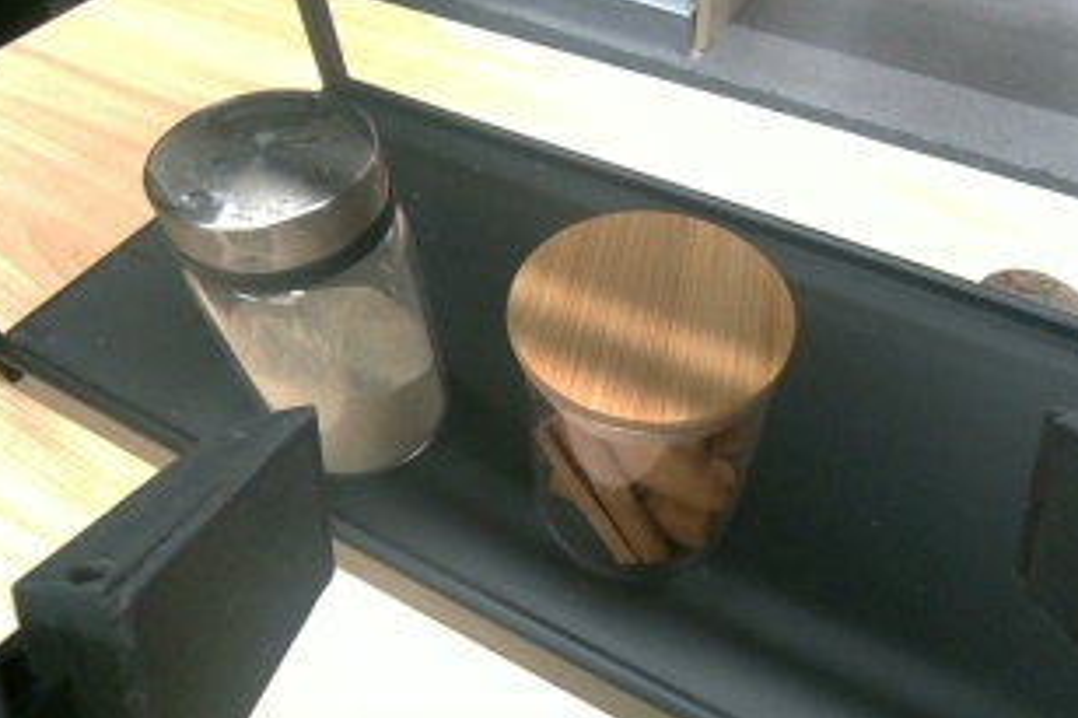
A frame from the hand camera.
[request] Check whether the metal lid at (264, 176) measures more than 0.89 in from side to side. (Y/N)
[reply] Y
